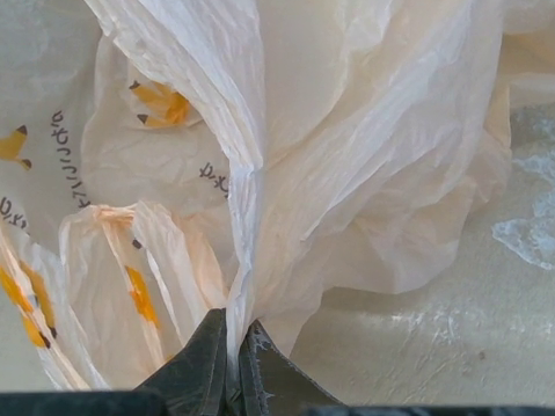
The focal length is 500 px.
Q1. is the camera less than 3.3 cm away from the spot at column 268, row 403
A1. no

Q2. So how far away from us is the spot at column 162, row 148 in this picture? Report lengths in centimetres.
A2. approximately 29.6 cm

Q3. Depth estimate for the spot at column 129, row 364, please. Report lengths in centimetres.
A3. approximately 18.8 cm

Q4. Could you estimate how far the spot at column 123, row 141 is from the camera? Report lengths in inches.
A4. approximately 11.7 in

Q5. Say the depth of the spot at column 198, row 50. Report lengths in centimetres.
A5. approximately 12.9 cm

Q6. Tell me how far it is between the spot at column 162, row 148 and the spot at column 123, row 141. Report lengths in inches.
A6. approximately 1.0 in

